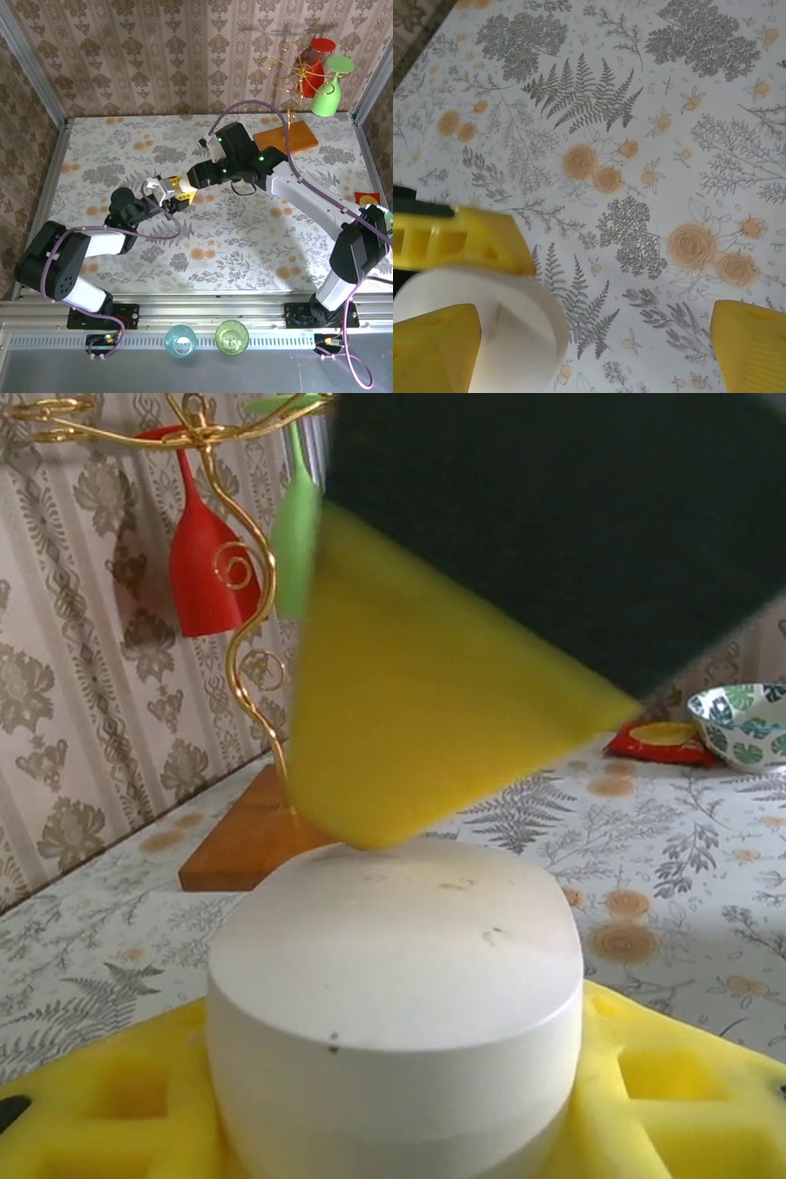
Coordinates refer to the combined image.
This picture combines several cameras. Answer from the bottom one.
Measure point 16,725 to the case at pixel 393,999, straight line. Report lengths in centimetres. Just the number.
55.9
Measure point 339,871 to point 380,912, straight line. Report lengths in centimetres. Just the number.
1.3
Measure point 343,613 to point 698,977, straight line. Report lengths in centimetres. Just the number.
36.0
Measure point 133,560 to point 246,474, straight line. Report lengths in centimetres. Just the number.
19.8
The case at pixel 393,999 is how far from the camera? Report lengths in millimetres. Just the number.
59
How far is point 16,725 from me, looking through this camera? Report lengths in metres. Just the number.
0.520
